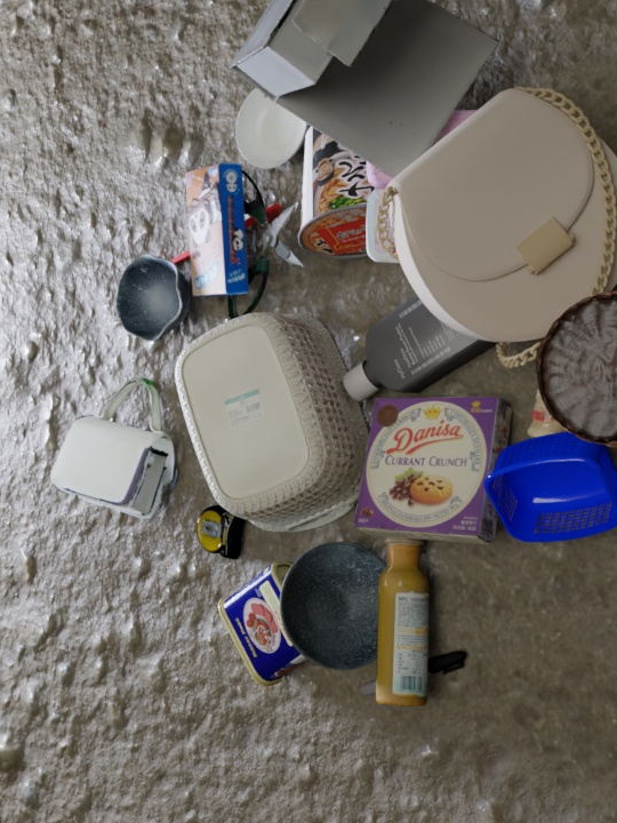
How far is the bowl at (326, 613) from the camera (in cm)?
115.2
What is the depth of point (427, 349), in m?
1.09
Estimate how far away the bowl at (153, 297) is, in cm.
132.6
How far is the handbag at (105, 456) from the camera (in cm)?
136.0
